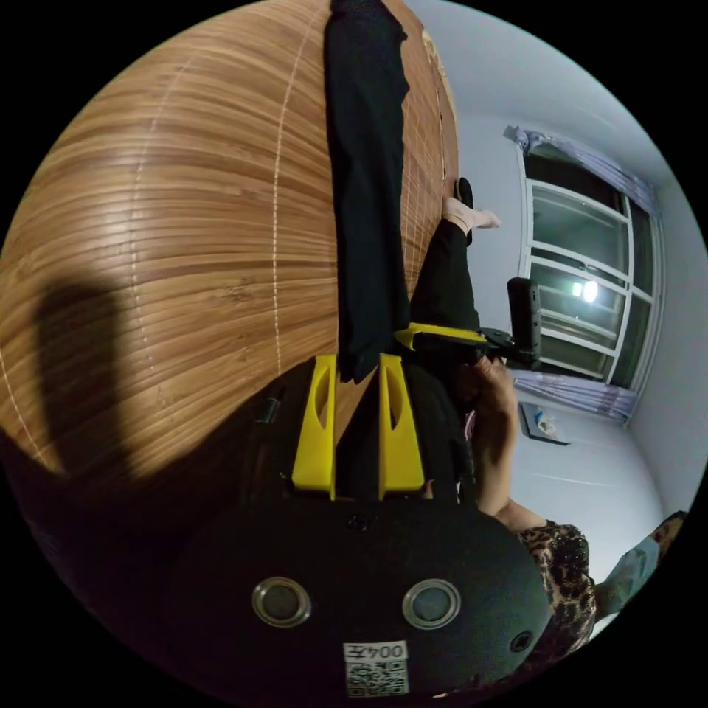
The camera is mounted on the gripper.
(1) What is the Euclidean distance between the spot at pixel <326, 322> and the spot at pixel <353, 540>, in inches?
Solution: 5.8 in
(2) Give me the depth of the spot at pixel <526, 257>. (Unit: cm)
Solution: About 140.8 cm.
